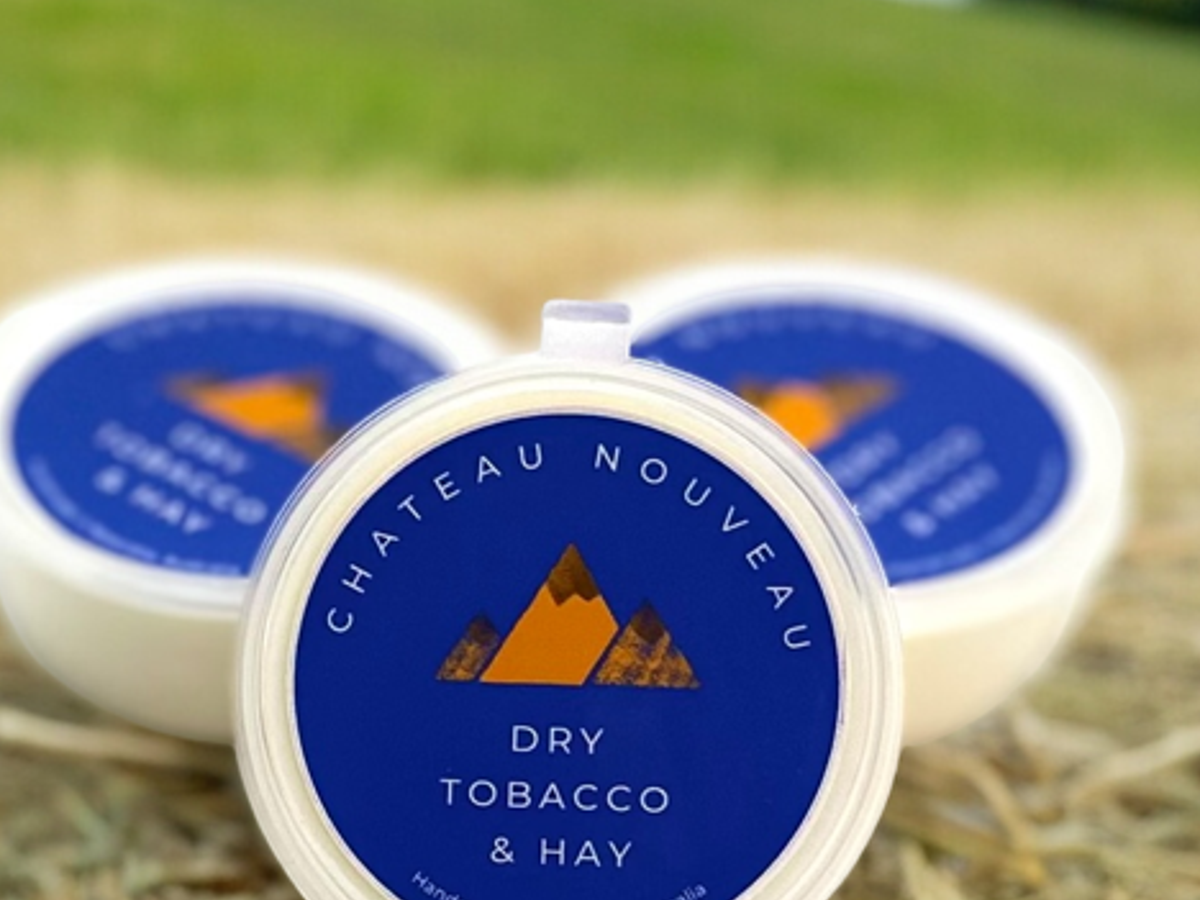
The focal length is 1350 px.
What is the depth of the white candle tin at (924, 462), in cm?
19.5
